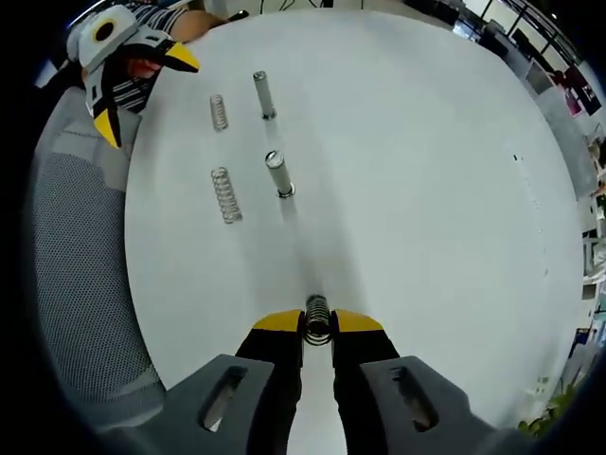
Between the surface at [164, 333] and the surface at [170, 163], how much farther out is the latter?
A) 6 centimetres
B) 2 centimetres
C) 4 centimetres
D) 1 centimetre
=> C) 4 centimetres
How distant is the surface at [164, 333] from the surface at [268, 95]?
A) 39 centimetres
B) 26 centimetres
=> B) 26 centimetres
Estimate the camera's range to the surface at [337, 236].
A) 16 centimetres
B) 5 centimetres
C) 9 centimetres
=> A) 16 centimetres
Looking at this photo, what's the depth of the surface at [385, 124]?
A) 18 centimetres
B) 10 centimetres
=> A) 18 centimetres
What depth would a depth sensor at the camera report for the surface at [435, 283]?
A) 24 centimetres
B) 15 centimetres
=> B) 15 centimetres
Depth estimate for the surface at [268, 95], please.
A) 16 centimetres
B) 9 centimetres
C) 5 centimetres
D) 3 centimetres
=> A) 16 centimetres
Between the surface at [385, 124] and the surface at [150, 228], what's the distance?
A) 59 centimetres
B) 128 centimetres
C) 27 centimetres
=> C) 27 centimetres
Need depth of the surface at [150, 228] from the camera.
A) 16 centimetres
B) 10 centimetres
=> A) 16 centimetres
